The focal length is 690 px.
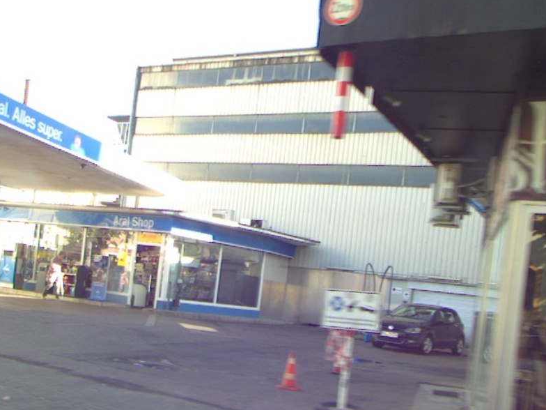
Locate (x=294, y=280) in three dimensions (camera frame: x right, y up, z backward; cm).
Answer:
(88, -306, -2906)

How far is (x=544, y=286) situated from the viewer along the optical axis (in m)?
11.4

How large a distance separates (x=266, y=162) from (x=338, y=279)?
5.93m

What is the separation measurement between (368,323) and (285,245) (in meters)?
21.4

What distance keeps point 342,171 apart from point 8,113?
53.7ft

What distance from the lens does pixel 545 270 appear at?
38.9 feet

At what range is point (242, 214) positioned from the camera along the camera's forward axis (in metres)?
30.4

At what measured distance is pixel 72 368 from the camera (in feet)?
29.4

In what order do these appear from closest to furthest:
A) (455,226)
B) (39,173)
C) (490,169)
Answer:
(490,169) → (455,226) → (39,173)

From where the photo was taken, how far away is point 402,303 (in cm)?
2700

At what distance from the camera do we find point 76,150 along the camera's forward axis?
58.3 ft

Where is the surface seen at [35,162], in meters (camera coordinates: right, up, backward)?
(-6.72, 1.18, -19.13)

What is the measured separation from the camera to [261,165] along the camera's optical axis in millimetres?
30359

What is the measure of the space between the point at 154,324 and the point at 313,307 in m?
11.7

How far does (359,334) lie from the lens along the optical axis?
7.20m

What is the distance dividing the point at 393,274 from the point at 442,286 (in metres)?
1.91

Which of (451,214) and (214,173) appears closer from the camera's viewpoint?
(451,214)

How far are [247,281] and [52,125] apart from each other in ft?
54.6

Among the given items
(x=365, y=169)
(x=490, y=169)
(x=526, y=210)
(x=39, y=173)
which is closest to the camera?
(x=526, y=210)

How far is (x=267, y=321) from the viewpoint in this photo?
1088 inches

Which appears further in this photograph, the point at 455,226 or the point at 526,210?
the point at 455,226

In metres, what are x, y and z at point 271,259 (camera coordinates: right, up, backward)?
(-0.10, -2.09, -27.58)

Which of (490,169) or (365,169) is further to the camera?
(365,169)
